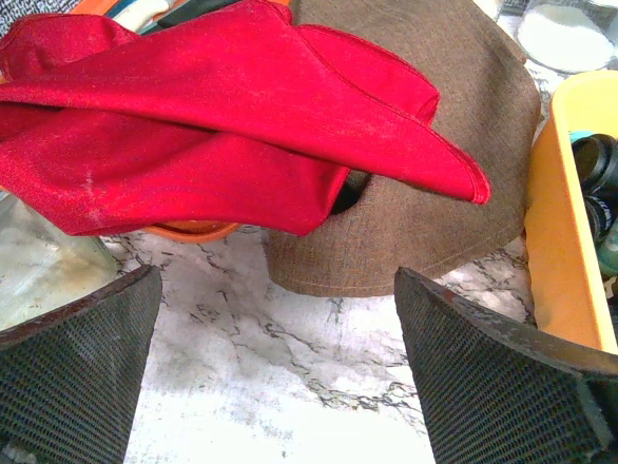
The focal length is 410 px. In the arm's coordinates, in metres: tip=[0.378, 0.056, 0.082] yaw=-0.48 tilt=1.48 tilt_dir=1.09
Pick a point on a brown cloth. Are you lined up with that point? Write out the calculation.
Brown cloth: pixel (412, 224)
Spot straight below the gripper: (263, 344)
Offset right in the image ≈ 0.087 m
Offset up in the image ≈ 0.071 m
Image right, in the arm's axes = (cos(yaw), sin(yaw)) = (cos(-0.48), sin(-0.48)) = (0.887, -0.462)
Image up, in the arm's axes = (-sin(yaw), cos(yaw)) = (0.462, 0.887)
Move = offset right · image right + offset up · image up = 0.087 · (0.887, -0.462) + 0.071 · (0.462, 0.887) = (0.110, 0.023) m
Target = tip + move = (0.378, 0.056) + (0.110, 0.023) = (0.488, 0.079) m
Distance to move = √(0.110² + 0.023²) = 0.112 m
Lined up (within 0.02 m)? 0.112 ≥ 0.02, so no
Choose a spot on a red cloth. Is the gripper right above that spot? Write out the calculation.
Red cloth: pixel (206, 119)
Spot straight below the gripper: (263, 344)
Offset right in the image ≈ -0.027 m
Offset up in the image ≈ 0.069 m
Image right, in the arm's axes = (cos(yaw), sin(yaw)) = (cos(-0.48), sin(-0.48)) = (0.887, -0.462)
Image up, in the arm's axes = (-sin(yaw), cos(yaw)) = (0.462, 0.887)
Move = offset right · image right + offset up · image up = -0.027 · (0.887, -0.462) + 0.069 · (0.462, 0.887) = (0.008, 0.074) m
Target = tip + move = (0.378, 0.056) + (0.008, 0.074) = (0.386, 0.130) m
Distance to move = √(0.008² + 0.074²) = 0.074 m
Lined up (within 0.02 m)? 0.074 ≥ 0.02, so no
